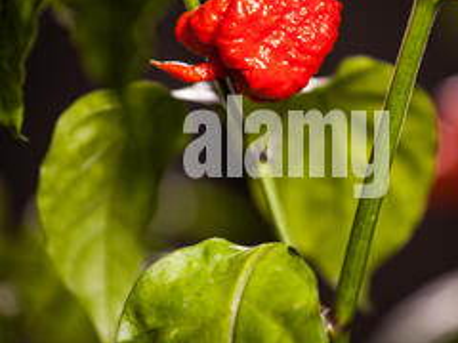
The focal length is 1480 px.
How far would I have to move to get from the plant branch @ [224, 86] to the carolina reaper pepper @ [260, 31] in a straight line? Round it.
Around 0.03 metres
